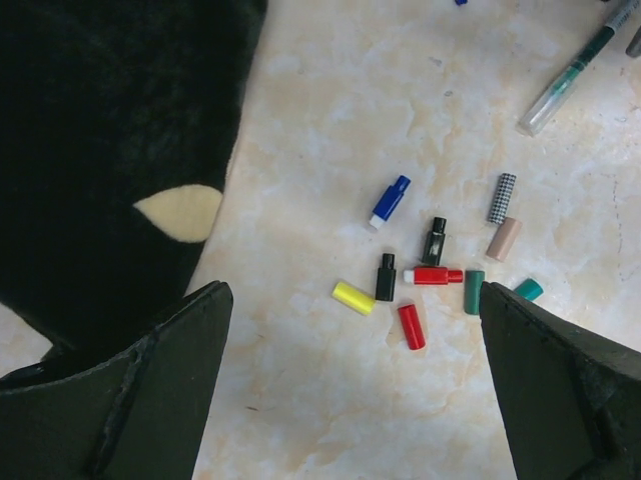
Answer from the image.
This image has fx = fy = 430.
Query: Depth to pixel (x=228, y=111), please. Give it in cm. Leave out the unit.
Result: 30.3
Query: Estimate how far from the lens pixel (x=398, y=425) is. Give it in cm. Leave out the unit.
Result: 30.9
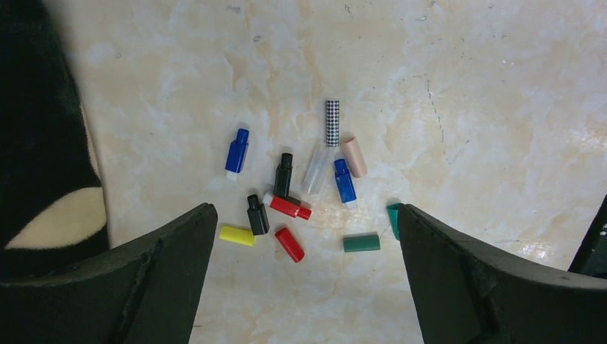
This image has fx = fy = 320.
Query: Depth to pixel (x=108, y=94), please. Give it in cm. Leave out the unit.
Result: 25.2
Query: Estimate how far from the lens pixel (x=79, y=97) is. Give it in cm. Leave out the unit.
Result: 25.4
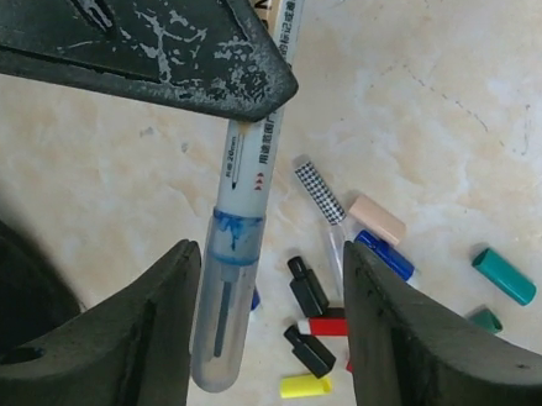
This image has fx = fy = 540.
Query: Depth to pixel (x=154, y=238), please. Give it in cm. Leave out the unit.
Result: 33.6
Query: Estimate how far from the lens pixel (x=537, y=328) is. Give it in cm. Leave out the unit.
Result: 26.8
